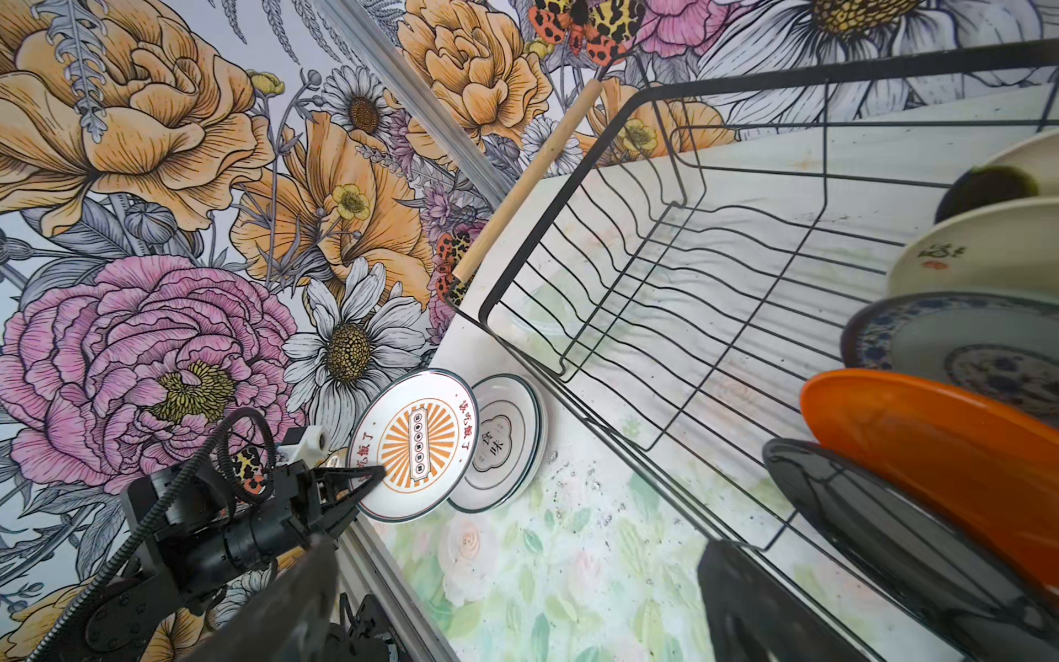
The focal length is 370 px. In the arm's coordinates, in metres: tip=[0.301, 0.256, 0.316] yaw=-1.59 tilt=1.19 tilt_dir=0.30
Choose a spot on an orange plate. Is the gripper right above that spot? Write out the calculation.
Orange plate: at (950, 444)
Spot straight below the gripper: (752, 603)
Offset right in the picture ~ 0.136 m
Offset up in the picture ~ 0.063 m
Picture right, in the arm's axes = (cos(yaw), sin(yaw)) = (cos(-1.59), sin(-1.59)) = (-0.019, -1.000)
Picture up, in the arm's axes = (-sin(yaw), cos(yaw)) = (1.000, -0.019)
Move = offset right * picture right + offset up * picture up = 0.136 * (-0.019, -1.000) + 0.063 * (1.000, -0.019) = (0.060, -0.137) m
Goal = tip + move = (0.301, 0.256) + (0.060, -0.137) = (0.361, 0.119) m
Length of the move = sqrt(0.060**2 + (-0.137)**2) = 0.150 m
Lined up (within 0.02 m)? 0.150 >= 0.02, so no
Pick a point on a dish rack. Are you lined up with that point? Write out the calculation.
Dish rack: at (674, 297)
Spot straight below the gripper: (752, 603)
Offset right in the picture ~ 0.012 m (measured parallel to the ground, though from here the point appears left of the landing spot)
Offset up in the picture ~ 0.296 m
Picture right, in the arm's axes = (cos(yaw), sin(yaw)) = (cos(-1.59), sin(-1.59)) = (-0.019, -1.000)
Picture up, in the arm's axes = (-sin(yaw), cos(yaw)) = (1.000, -0.019)
Move = offset right * picture right + offset up * picture up = 0.012 * (-0.019, -1.000) + 0.296 * (1.000, -0.019) = (0.296, -0.018) m
Goal = tip + move = (0.301, 0.256) + (0.296, -0.018) = (0.597, 0.238) m
Length of the move = sqrt(0.296**2 + (-0.018)**2) = 0.297 m
Lined up (within 0.02 m)? 0.297 >= 0.02, so no
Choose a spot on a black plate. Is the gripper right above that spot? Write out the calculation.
Black plate: at (895, 555)
Spot straight below the gripper: (752, 603)
Offset right in the picture ~ 0.093 m
Offset up in the picture ~ 0.017 m
Picture right, in the arm's axes = (cos(yaw), sin(yaw)) = (cos(-1.59), sin(-1.59)) = (-0.019, -1.000)
Picture up, in the arm's axes = (-sin(yaw), cos(yaw)) = (1.000, -0.019)
Move = offset right * picture right + offset up * picture up = 0.093 * (-0.019, -1.000) + 0.017 * (1.000, -0.019) = (0.015, -0.093) m
Goal = tip + move = (0.301, 0.256) + (0.015, -0.093) = (0.316, 0.163) m
Length of the move = sqrt(0.015**2 + (-0.093)**2) = 0.094 m
Lined up (within 0.02 m)? 0.094 >= 0.02, so no
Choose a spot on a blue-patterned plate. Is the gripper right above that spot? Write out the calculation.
Blue-patterned plate: at (932, 327)
Spot straight below the gripper: (752, 603)
Offset right in the picture ~ 0.157 m
Offset up in the picture ~ 0.124 m
Picture right, in the arm's axes = (cos(yaw), sin(yaw)) = (cos(-1.59), sin(-1.59)) = (-0.019, -1.000)
Picture up, in the arm's axes = (-sin(yaw), cos(yaw)) = (1.000, -0.019)
Move = offset right * picture right + offset up * picture up = 0.157 * (-0.019, -1.000) + 0.124 * (1.000, -0.019) = (0.121, -0.159) m
Goal = tip + move = (0.301, 0.256) + (0.121, -0.159) = (0.422, 0.097) m
Length of the move = sqrt(0.121**2 + (-0.159)**2) = 0.200 m
Lined up (within 0.02 m)? 0.200 >= 0.02, so no
